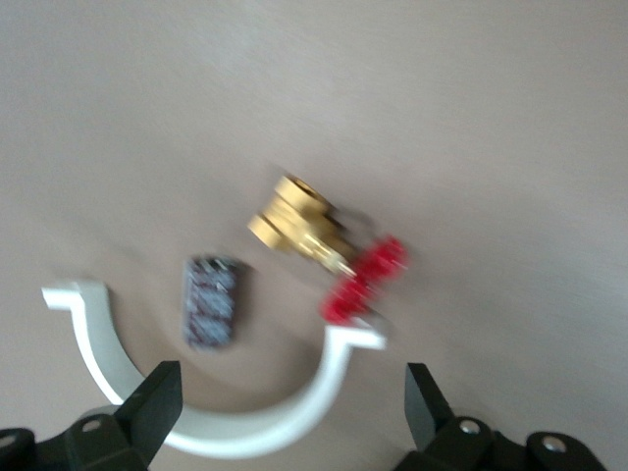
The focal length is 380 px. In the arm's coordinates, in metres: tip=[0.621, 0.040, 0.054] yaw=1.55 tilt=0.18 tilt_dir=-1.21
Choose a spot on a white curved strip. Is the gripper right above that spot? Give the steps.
White curved strip: pixel (201, 432)
Spot straight below the gripper: (316, 330)
Error right in the image ≈ -0.071 m
Error up in the image ≈ -0.065 m
Image right, in the arm's axes = (cos(yaw), sin(yaw)) = (cos(1.55), sin(1.55)) = (0.021, 1.000)
Image up, in the arm's axes = (-sin(yaw), cos(yaw)) = (-1.000, 0.021)
Move = error right × image right + error up × image up = -0.071 × (0.021, 1.000) + (-0.065) × (-1.000, 0.021) = (0.064, -0.072) m
New position = tip + move = (0.621, 0.040) + (0.064, -0.072) = (0.685, -0.032) m
Length of the move = √(0.064² + (-0.072)²) = 0.096 m
Lined up (within 0.02 m)? 0.096 ≥ 0.02, so no
